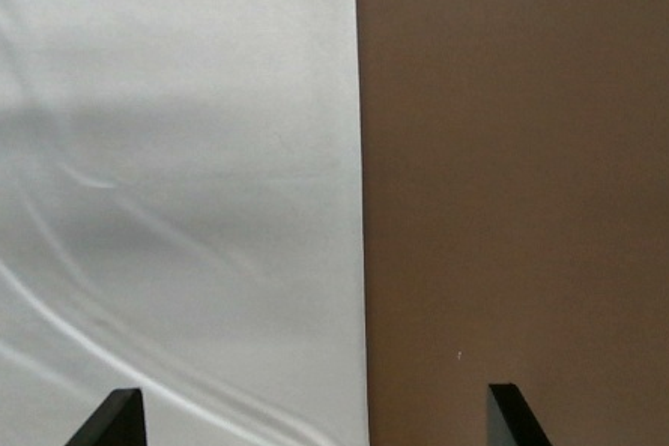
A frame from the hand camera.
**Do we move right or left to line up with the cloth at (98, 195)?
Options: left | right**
left

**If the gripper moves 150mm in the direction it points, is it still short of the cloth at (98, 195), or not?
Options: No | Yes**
Yes

